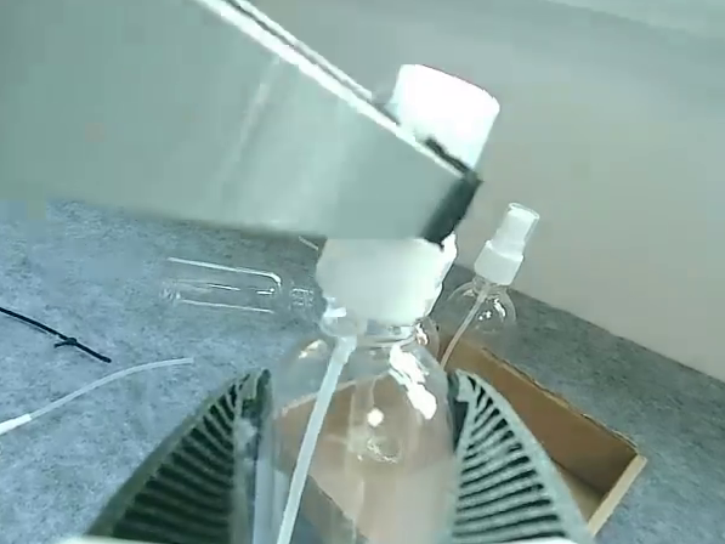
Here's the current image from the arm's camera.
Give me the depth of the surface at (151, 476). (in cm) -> 8.5 centimeters
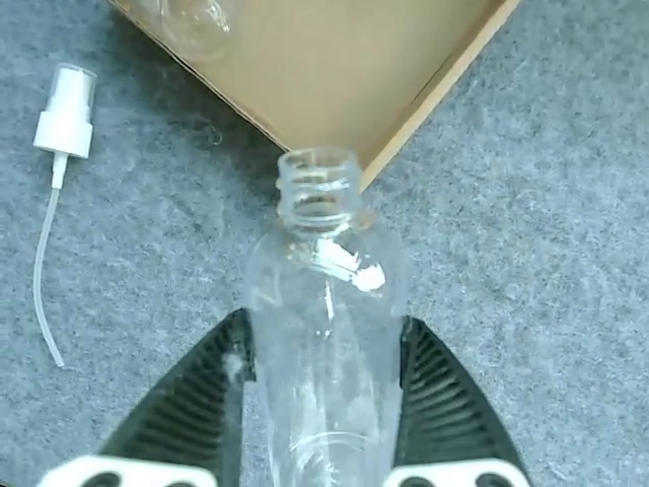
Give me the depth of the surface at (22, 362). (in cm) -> 23.4 centimeters
